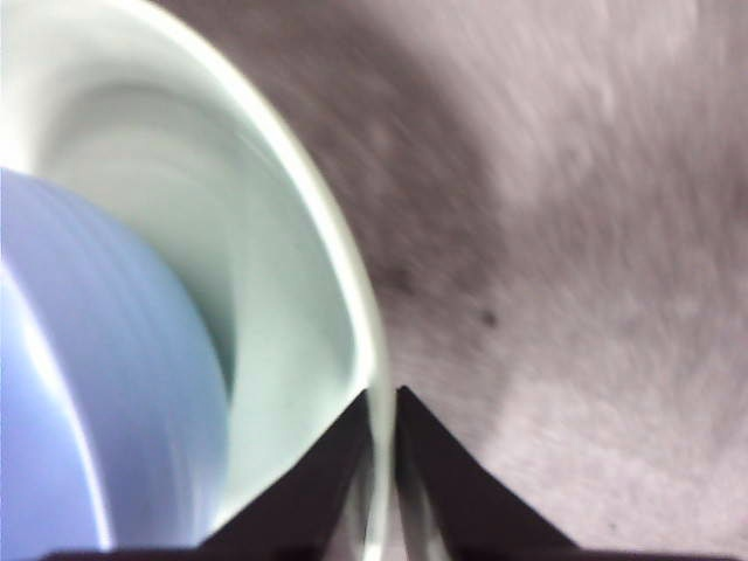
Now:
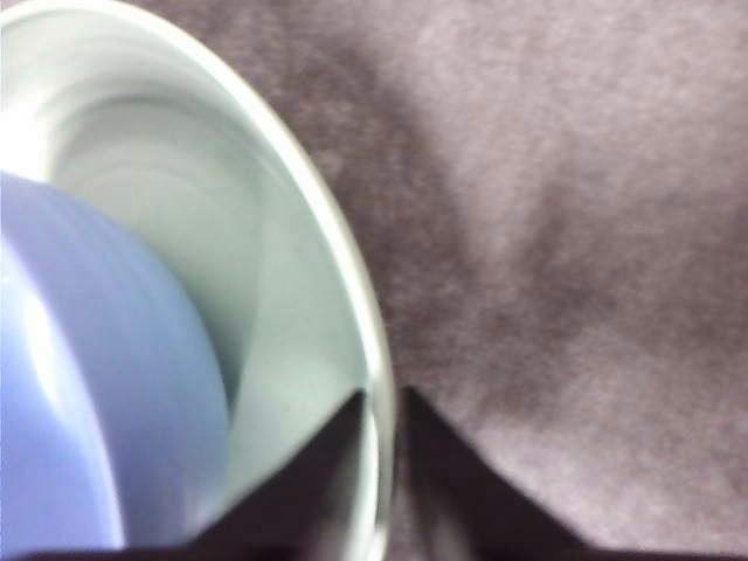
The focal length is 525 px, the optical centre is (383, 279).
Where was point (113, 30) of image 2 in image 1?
out of view
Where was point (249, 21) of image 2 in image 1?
out of view
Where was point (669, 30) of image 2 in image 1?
out of view
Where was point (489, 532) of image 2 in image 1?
on the gripper
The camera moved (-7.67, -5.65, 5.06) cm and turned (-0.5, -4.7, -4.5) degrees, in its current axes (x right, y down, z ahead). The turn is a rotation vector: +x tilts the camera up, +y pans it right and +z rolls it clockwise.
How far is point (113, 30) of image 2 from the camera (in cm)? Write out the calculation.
Same point in image 1: out of view, so can't triangulate
Estimated depth ~ 12.1 cm
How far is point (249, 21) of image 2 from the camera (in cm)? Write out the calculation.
Same point in image 1: out of view, so can't triangulate
Estimated depth ~ 12.6 cm
